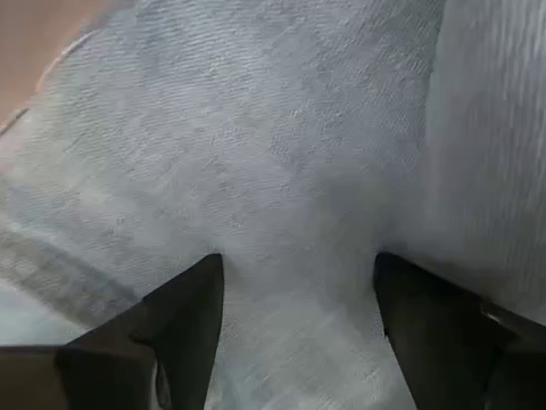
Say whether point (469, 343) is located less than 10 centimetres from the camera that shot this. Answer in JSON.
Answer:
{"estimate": true}
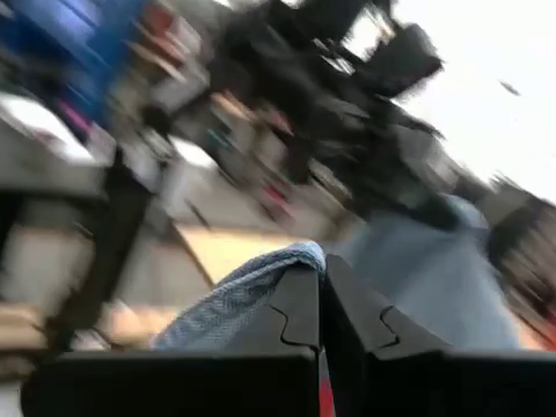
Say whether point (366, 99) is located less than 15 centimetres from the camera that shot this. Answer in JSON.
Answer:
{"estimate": false}
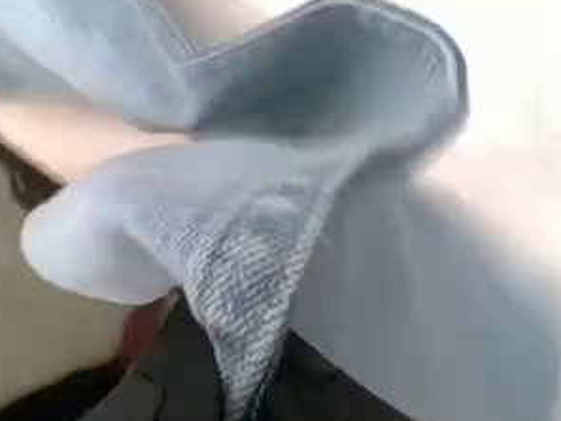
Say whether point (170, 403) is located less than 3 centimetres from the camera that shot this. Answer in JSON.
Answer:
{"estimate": false}
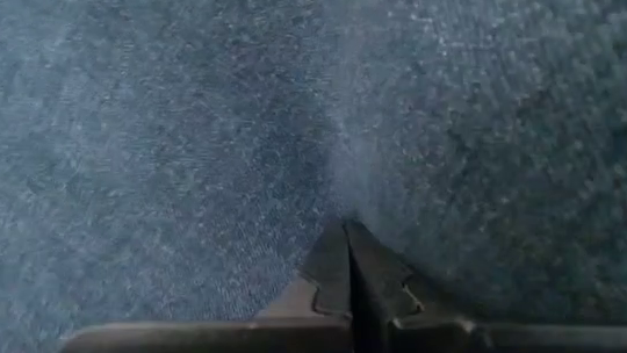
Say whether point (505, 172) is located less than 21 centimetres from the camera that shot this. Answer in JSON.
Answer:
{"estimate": true}
